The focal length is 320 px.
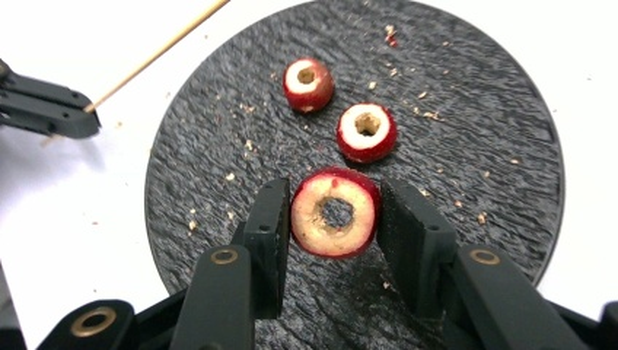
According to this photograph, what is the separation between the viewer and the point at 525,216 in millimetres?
135

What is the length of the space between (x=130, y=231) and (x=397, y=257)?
0.178 meters

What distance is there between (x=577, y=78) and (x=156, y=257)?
0.243 meters

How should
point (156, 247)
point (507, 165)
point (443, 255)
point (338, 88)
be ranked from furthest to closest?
point (338, 88) → point (156, 247) → point (507, 165) → point (443, 255)

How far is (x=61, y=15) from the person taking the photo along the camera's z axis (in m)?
0.290

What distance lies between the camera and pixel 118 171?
0.216 m

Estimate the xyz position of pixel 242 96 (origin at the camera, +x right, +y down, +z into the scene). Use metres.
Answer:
(-0.041, -0.048, 0.196)

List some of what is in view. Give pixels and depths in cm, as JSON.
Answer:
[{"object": "cored red fruit slice", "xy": [335, 213], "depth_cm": 16.5}, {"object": "plate", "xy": [474, 131], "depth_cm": 15.7}]

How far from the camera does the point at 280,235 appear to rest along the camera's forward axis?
0.257ft

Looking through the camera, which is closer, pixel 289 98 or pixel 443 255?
pixel 443 255

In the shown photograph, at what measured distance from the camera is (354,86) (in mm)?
185

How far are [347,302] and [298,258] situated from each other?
0.032 metres

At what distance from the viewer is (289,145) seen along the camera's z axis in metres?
0.184

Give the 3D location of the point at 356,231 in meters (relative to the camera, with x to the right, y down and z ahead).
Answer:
(0.014, 0.017, 0.094)

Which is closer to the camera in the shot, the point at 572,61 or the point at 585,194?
the point at 585,194

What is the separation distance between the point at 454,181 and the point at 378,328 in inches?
3.04

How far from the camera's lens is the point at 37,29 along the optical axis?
0.954 ft

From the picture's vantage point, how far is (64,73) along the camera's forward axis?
0.262 m
